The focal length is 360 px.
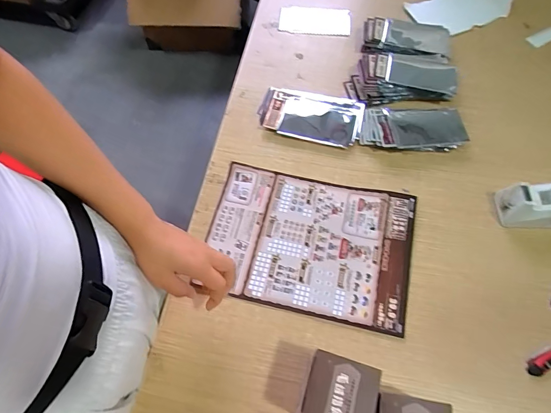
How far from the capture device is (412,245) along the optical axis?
20.70 inches

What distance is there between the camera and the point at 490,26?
74.1 cm

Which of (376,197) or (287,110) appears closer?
(376,197)

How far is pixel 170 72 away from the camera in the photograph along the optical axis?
6.306ft

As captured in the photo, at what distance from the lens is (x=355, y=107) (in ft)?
2.068

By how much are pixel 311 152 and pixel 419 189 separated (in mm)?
182

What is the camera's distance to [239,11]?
5.243 ft

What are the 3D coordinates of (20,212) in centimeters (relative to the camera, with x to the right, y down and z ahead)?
(-18.7, 0.4, 26.7)

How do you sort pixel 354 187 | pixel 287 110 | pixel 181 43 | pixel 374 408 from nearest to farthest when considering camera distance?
pixel 374 408 < pixel 354 187 < pixel 287 110 < pixel 181 43

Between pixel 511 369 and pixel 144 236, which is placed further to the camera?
pixel 511 369

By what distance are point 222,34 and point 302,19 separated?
0.985 metres

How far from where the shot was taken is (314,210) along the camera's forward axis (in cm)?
55.9

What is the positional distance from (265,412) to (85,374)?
225 millimetres

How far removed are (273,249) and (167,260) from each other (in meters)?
0.185

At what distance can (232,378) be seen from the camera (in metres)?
0.455

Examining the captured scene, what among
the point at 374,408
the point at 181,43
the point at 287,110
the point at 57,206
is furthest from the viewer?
the point at 181,43

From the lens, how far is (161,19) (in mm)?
1654

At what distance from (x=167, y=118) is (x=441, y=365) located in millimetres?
1575

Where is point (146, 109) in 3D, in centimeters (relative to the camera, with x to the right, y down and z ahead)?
(-61.3, -46.1, 172.3)

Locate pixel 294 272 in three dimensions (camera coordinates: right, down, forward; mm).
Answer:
(26, 94, 512)

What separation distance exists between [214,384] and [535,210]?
497 millimetres

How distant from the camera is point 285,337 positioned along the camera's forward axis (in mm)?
475

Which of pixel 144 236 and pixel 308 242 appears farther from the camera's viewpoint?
pixel 308 242
